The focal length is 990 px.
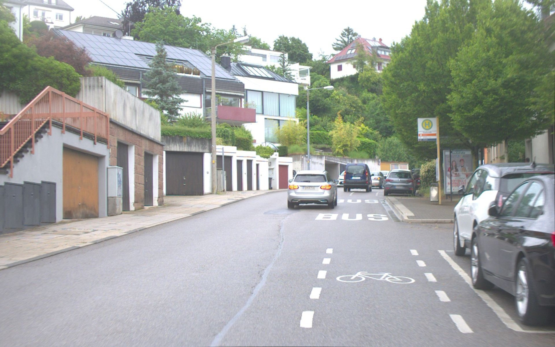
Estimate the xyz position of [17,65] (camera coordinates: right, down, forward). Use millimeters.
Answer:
(-8235, -3312, 31624)

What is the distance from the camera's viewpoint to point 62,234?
2246 centimetres

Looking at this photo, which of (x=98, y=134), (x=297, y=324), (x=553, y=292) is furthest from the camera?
(x=98, y=134)

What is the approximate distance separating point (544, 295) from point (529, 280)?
0.77 meters

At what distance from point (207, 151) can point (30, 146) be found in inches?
1187

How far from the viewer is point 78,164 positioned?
28291 mm

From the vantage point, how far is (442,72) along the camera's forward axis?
122 ft

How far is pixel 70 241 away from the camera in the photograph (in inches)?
812

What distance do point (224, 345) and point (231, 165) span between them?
168 feet

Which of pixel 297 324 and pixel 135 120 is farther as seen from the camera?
pixel 135 120

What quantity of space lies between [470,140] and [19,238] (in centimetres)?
2118

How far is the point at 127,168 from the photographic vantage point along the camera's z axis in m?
31.8

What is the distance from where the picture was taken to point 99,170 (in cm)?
3050

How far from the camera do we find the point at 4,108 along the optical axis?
3220cm

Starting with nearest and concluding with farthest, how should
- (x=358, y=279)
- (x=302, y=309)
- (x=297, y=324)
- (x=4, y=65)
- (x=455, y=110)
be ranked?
1. (x=297, y=324)
2. (x=302, y=309)
3. (x=358, y=279)
4. (x=4, y=65)
5. (x=455, y=110)

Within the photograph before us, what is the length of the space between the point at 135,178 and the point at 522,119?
13.5 meters

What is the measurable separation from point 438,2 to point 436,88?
502 cm

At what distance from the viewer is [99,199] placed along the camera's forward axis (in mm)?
30382

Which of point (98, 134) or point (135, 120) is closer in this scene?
point (98, 134)

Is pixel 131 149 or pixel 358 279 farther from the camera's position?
pixel 131 149

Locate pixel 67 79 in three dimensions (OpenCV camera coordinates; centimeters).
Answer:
(-667, -286, 3176)

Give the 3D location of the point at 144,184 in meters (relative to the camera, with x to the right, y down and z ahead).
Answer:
(-4.71, 0.51, 35.49)

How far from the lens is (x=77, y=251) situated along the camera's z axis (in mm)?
18788
